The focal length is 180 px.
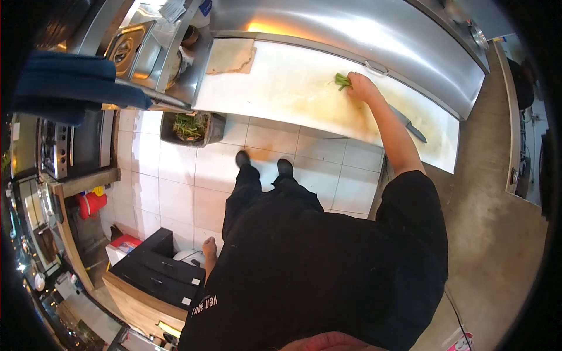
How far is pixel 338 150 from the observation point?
4.385 feet

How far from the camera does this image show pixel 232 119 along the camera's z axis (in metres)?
1.293

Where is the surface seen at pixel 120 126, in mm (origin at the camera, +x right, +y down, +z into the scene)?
(-1542, -474, 1221)

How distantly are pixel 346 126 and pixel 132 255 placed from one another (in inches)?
62.54

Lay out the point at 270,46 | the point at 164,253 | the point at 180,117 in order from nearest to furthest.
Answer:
the point at 270,46
the point at 180,117
the point at 164,253

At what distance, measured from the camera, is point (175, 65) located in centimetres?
49.7

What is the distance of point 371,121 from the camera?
53.6 cm

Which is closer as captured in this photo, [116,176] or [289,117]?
[289,117]

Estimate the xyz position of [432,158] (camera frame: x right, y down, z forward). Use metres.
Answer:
(0.661, -0.071, 0.553)

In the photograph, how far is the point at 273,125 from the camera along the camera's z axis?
4.251 feet

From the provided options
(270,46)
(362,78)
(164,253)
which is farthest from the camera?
(164,253)

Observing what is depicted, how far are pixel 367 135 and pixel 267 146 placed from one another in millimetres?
876

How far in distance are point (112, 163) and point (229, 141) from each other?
54.00 inches

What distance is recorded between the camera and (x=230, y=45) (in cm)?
48.0

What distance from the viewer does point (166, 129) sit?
0.919m

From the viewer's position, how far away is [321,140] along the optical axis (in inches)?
51.88

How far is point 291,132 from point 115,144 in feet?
5.688

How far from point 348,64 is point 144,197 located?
6.050ft

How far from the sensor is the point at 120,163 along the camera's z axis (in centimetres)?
129.4

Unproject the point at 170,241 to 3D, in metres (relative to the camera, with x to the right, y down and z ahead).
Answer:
(-0.957, 0.596, 1.329)

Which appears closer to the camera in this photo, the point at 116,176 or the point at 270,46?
the point at 270,46

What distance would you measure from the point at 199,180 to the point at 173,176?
0.828 feet

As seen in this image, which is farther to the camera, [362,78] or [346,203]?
[346,203]
